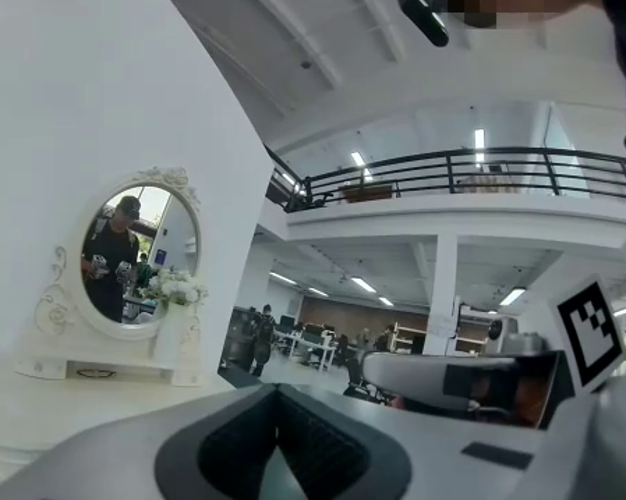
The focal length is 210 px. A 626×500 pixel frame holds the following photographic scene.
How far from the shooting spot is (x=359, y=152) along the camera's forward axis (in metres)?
4.81

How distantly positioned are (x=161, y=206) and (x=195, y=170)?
0.739 feet

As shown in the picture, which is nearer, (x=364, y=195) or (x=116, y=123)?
(x=116, y=123)

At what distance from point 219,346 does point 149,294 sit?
0.42 meters

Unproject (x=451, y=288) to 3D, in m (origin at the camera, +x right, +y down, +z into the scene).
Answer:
(1.354, 0.336, 1.922)

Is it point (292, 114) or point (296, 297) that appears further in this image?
point (296, 297)

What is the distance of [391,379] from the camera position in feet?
0.39

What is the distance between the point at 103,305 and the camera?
0.50m

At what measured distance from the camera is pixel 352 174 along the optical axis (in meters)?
3.88

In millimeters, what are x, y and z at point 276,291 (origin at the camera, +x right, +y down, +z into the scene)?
(-949, 1105, 5454)

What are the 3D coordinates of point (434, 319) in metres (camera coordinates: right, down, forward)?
(1.185, 0.626, 1.881)

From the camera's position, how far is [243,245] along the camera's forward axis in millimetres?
1043

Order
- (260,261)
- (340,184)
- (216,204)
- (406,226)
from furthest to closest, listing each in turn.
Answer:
(260,261), (340,184), (406,226), (216,204)

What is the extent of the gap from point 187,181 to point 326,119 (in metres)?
4.09

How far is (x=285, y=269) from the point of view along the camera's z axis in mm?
5187

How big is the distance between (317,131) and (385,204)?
2.41m

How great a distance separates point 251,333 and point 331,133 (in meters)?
4.18

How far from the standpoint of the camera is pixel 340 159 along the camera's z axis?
5030mm

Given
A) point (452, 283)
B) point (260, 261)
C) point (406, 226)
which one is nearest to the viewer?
point (452, 283)

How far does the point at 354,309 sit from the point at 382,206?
4.19 meters

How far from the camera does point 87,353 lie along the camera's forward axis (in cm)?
38.8

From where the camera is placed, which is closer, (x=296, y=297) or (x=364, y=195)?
(x=364, y=195)

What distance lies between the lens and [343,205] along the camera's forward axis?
299.7cm
